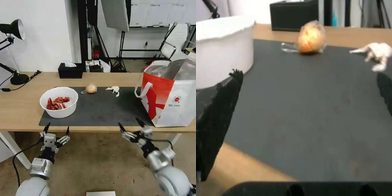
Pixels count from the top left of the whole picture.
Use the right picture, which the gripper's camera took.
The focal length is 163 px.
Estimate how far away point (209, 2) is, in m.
0.870
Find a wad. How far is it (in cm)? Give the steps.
Position in the image: (376, 53)
Edge pixels: (366, 61), (382, 42)
Size in the image = sqrt((382 - 366)**2 + (61 - 42)**2) = 25 px
Physical size ~ 6.8 cm
Depth = focal length * physical size / size in the image = 163 * 6.8 / 25 = 44.3 cm
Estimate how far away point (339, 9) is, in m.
1.485
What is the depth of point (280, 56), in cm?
50.1
